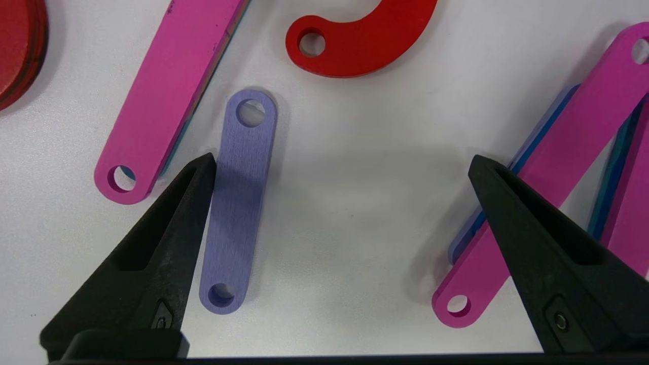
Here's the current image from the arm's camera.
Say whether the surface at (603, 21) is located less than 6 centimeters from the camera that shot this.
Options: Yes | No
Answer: No
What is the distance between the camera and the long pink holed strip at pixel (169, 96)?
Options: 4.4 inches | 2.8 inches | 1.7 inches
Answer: 4.4 inches
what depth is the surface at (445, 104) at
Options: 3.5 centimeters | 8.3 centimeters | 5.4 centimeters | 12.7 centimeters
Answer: 12.7 centimeters
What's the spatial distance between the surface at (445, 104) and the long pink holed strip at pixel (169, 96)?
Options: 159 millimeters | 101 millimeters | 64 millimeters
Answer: 101 millimeters
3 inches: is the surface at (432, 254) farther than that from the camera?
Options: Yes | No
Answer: Yes
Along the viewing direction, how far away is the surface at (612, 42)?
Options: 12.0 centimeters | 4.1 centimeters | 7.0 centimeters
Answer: 12.0 centimeters
